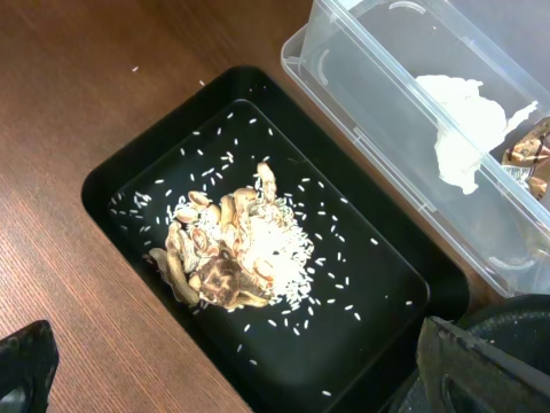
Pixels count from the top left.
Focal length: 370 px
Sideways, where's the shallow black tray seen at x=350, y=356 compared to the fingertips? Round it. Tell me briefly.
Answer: For the shallow black tray: 4 inches to the right.
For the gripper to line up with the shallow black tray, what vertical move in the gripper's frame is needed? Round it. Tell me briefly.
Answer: A correction of 7 inches down.
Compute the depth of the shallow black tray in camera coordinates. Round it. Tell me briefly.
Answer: That's 12 inches.
